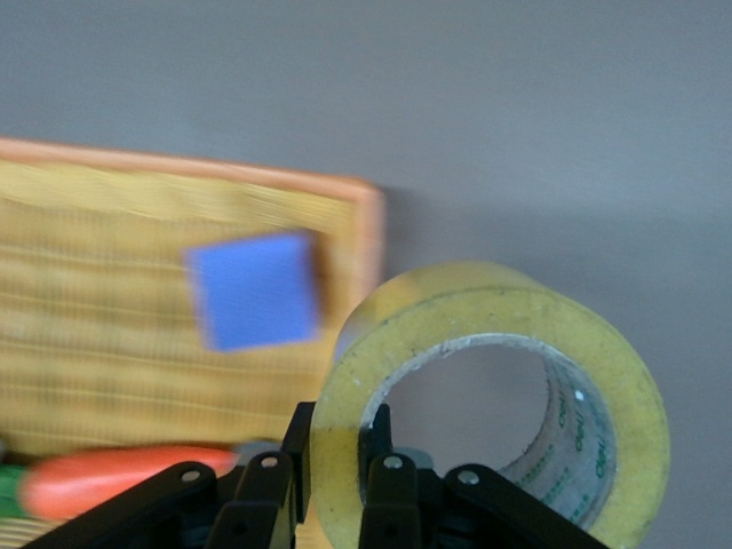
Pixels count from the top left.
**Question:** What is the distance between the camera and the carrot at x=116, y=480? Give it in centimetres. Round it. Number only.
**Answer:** 31

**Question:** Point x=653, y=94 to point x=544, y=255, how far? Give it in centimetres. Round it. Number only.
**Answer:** 13

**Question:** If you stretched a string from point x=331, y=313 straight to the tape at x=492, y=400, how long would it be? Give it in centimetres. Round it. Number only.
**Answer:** 15

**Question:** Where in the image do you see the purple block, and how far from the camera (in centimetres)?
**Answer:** x=254, y=288, 25 centimeters

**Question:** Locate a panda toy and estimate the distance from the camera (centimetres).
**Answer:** Not in the image.

